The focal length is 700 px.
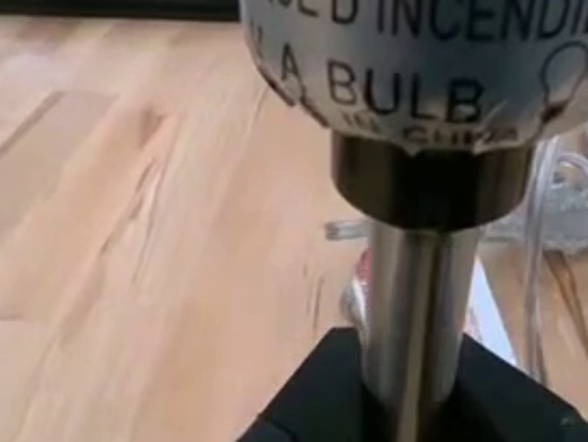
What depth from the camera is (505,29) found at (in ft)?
0.185

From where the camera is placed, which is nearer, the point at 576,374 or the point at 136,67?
the point at 576,374

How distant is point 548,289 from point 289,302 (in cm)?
10.4

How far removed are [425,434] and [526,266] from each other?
0.211 meters

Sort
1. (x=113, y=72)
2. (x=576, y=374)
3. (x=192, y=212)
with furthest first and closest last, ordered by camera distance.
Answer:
(x=113, y=72) > (x=192, y=212) > (x=576, y=374)

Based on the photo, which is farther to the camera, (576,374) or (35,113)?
(35,113)

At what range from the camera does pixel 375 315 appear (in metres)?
0.079

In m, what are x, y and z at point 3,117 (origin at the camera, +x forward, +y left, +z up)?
(0.428, 0.172, 0.061)

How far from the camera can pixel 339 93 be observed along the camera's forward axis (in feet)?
0.211

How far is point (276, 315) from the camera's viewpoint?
10.85 inches

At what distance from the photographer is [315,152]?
37.9 cm

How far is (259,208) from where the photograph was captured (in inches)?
13.32

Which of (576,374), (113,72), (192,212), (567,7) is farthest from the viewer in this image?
(113,72)

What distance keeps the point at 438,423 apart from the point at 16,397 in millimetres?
208

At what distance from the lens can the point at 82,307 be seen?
28.9cm

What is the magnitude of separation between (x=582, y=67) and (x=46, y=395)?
23.5cm

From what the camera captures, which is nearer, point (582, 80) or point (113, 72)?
point (582, 80)

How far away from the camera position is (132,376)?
25.6 centimetres

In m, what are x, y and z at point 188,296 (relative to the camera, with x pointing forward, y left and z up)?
(0.290, 0.043, -0.031)

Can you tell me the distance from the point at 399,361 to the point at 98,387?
0.198 m

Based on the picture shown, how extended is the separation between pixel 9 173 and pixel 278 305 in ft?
0.593

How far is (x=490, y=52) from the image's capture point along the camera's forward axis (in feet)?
0.188

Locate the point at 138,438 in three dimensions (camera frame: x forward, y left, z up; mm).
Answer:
(233, 51, -72)
